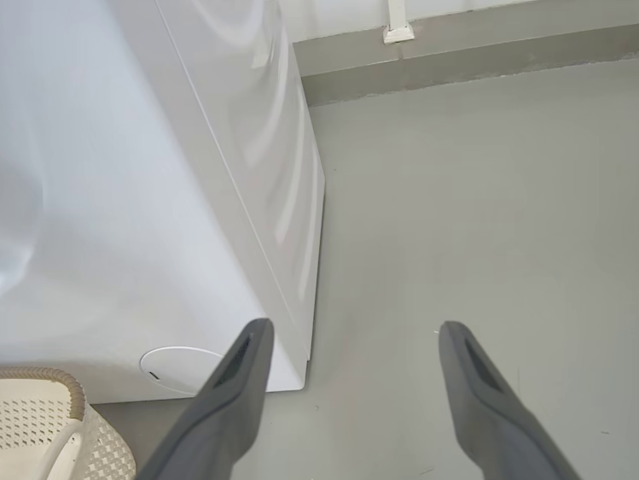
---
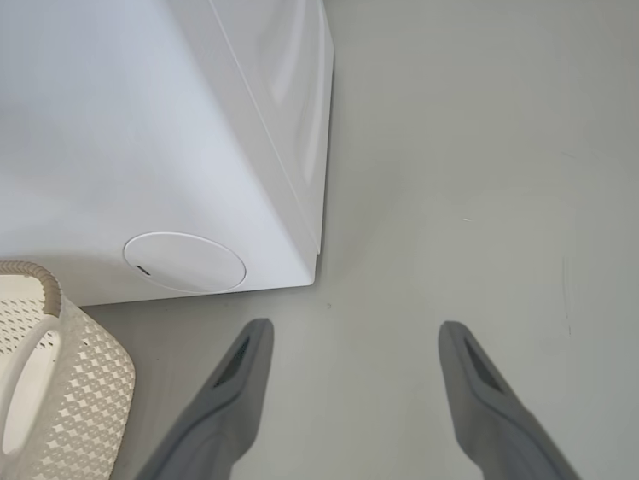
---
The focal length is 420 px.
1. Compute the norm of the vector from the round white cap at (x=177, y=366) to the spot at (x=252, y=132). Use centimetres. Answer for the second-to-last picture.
Approximately 25.7 cm.
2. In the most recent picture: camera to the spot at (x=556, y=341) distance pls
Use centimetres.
That's 34.0 cm.
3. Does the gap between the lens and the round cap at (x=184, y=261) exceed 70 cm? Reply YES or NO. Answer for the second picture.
NO
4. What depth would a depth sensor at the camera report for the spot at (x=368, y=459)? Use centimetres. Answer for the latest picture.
Somewhere near 33.1 cm.
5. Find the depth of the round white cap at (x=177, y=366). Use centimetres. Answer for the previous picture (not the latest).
About 44.9 cm.
